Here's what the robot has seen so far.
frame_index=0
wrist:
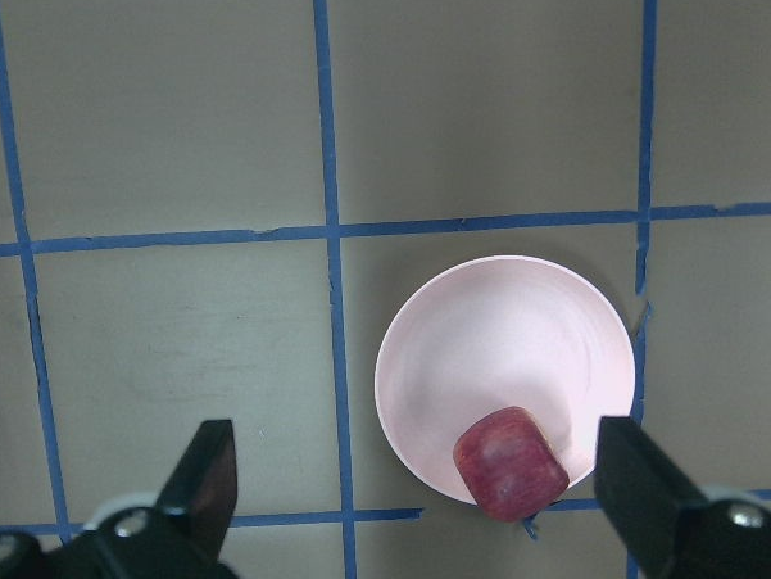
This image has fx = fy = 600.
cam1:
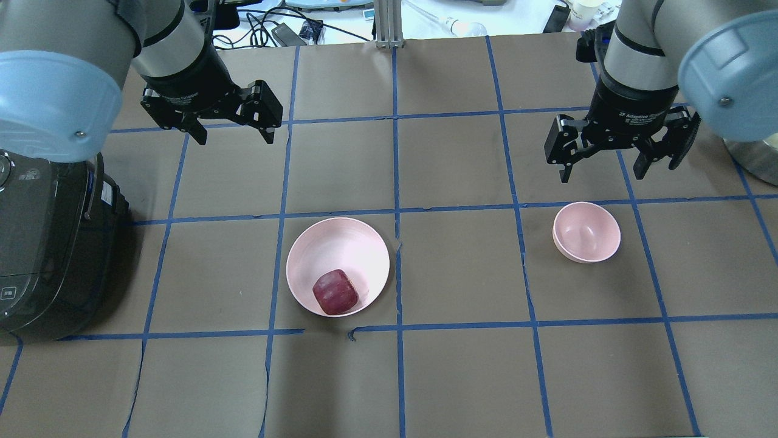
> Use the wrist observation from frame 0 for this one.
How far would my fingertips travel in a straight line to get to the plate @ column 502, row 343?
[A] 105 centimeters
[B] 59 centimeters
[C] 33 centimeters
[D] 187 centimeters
[C]
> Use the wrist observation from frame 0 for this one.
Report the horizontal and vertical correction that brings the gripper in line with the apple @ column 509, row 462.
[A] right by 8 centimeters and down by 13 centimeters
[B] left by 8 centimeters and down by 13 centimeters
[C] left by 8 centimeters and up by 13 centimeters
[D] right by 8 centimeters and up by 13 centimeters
[A]
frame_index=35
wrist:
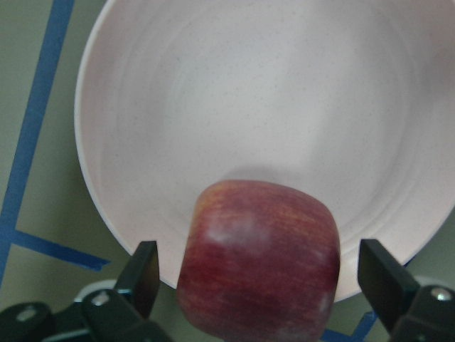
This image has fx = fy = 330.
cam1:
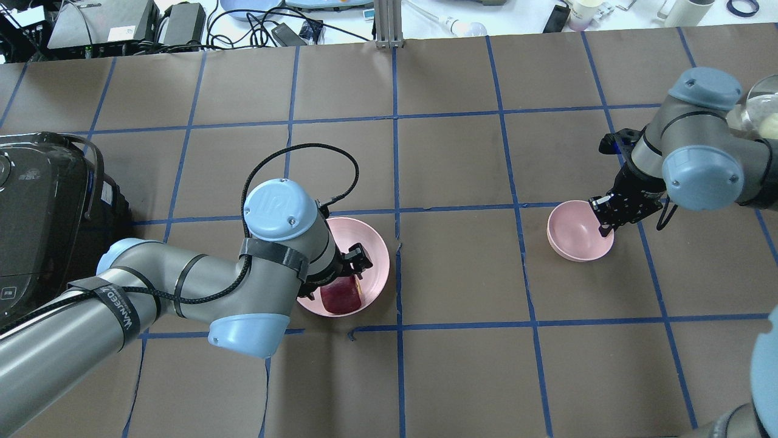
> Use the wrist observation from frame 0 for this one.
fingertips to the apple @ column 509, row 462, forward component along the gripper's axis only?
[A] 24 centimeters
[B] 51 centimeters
[A]
